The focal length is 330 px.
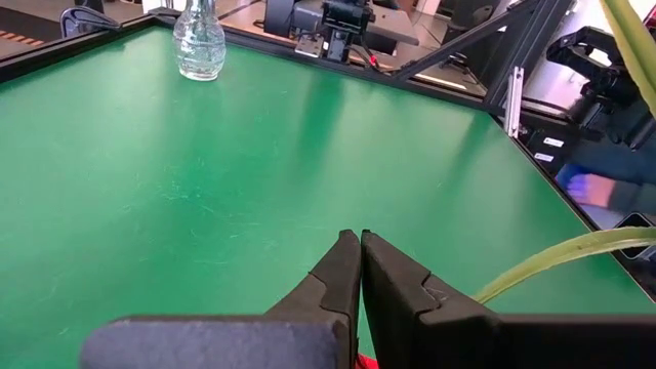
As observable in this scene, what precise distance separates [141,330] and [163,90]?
48.5cm

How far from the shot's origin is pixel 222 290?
8.95 inches

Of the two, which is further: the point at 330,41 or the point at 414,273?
the point at 330,41

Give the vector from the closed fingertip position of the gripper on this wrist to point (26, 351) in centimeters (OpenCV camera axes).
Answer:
(-16.6, 6.4, 5.9)

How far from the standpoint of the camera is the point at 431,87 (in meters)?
0.718

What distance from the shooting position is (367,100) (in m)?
0.604

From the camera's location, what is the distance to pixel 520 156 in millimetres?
577

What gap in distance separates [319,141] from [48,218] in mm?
289

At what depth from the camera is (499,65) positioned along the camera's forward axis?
29.98 inches

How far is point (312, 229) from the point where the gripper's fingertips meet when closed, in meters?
0.195

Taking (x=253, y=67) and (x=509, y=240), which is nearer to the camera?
(x=509, y=240)

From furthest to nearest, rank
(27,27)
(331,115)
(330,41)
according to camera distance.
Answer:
(27,27), (330,41), (331,115)

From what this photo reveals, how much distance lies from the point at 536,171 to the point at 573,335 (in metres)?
0.597

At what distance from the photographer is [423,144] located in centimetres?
51.7

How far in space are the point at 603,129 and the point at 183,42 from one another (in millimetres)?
881

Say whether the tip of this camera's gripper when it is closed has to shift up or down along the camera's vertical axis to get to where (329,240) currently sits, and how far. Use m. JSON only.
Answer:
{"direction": "down", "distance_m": 0.028}

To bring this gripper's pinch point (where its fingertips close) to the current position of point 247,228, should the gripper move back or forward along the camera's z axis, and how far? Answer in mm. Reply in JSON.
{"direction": "forward", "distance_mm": 173}

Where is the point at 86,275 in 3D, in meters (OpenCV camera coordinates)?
(-0.157, 0.056, 0.211)

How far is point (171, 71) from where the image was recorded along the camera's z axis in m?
0.501

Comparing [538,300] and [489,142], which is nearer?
[538,300]

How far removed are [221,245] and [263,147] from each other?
0.165m

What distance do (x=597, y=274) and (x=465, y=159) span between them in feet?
0.726

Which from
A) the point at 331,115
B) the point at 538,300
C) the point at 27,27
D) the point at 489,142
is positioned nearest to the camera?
the point at 538,300

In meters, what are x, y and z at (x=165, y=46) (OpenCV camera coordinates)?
(-0.288, -0.246, 0.573)

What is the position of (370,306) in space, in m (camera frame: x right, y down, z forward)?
(0.011, 0.032, 0.090)

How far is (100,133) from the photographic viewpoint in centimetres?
33.8

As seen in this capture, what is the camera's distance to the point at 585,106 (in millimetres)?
753
